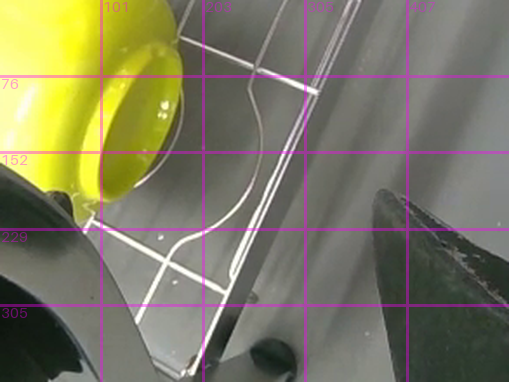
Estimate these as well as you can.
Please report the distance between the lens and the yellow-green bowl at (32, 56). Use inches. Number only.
7.4
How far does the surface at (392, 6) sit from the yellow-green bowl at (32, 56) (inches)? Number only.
6.8
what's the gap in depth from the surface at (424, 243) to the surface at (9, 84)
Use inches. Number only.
2.9
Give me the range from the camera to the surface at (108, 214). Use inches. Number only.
12.8
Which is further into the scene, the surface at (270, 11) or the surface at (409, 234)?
surface at (270, 11)
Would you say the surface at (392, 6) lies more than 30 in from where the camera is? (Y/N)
N.
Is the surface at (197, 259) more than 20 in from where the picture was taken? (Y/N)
N.
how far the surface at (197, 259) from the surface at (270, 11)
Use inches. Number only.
4.7
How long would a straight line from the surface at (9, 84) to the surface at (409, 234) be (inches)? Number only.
4.8
